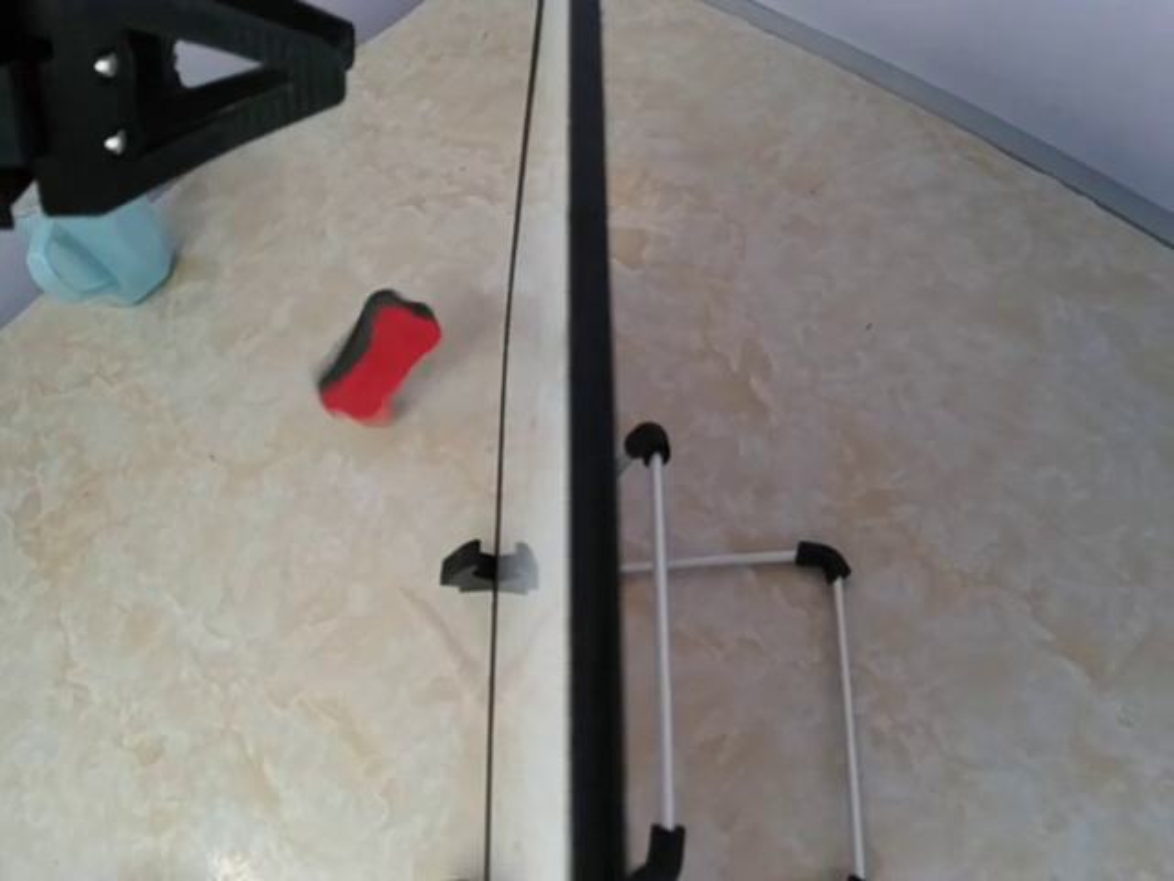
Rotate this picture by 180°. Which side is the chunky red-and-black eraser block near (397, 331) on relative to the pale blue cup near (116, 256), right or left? left
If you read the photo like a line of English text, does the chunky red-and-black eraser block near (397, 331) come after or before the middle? before
